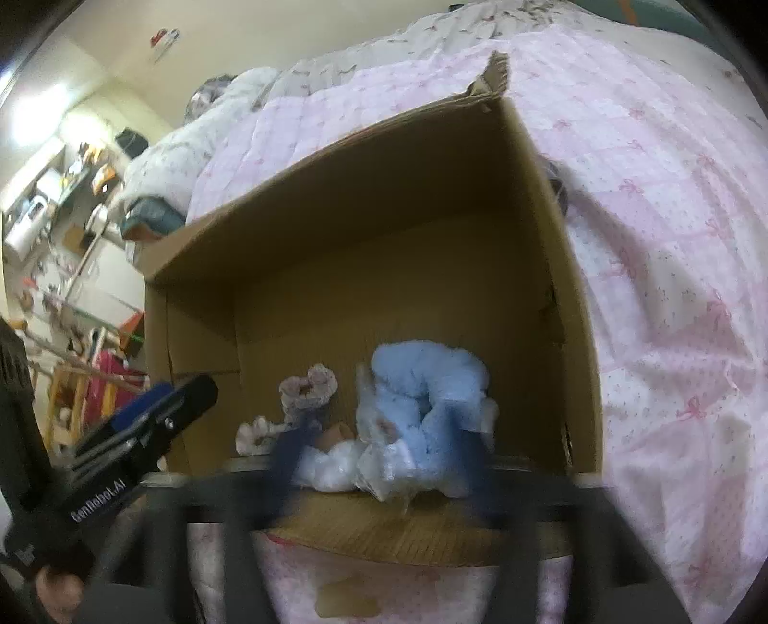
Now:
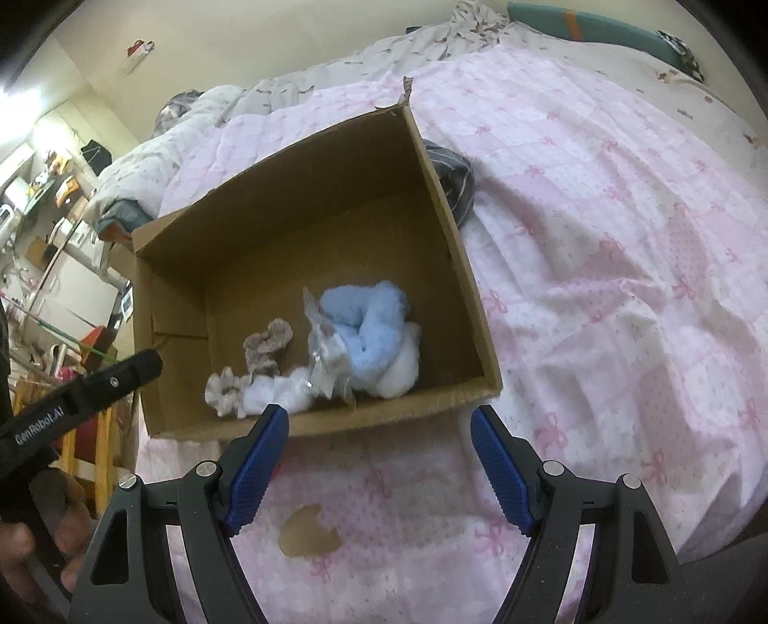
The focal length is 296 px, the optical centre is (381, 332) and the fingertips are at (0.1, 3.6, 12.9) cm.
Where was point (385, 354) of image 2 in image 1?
[457, 462]
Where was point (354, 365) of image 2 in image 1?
[417, 476]
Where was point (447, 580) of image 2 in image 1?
out of view
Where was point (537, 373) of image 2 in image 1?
[623, 475]
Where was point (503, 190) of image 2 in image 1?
[598, 211]
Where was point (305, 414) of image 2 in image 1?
[349, 495]
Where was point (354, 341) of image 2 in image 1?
[417, 436]
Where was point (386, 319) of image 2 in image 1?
[461, 415]
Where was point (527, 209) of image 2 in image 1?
[627, 242]
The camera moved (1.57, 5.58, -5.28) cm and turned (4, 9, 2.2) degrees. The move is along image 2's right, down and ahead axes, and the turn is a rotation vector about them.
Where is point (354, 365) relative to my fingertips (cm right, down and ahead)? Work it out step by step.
In image 1: (417, 476)
Lens distortion: small
Corrected for the turn = (417, 476) rotated by (-4, -9, -2.2) degrees = (377, 501)
Parallax in y = 501 - 365 = 136 px
Pixels from centre = 501 - 332 = 169 px
Depth = (focal length × move down - pixels from centre × move ahead) / parallax = (296 × 5.58 - 169 × (-5.28)) / 136 = (1651.68 - (-892.32)) / 136 = 2544 / 136 = 18.7 cm
Right of the camera = (x - centre x) × depth / focal length = (354 - 381) × 18.7 / 296 = -1.7 cm
Down from the camera = (y - centre y) × depth / focal length = (365 - 332) × 18.7 / 296 = 2.1 cm
Offset = (right, down, depth) - fingertips = (-1.7, 2.1, 18.7) - (0.1, 3.6, 12.9) = (-1.8, -1.5, 5.8) cm
Between the fingers? no
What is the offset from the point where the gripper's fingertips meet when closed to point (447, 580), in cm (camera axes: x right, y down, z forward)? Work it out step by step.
In image 1: out of view, so can't triangulate
Depth ≈ 14.4 cm
Right of the camera ≈ 4.4 cm
Down from the camera ≈ 16.8 cm
Offset = (right, down, depth) - fingertips = (4.4, 16.8, 14.4) - (0.1, 3.6, 12.9) = (4.3, 13.2, 1.5) cm
Between the fingers? no
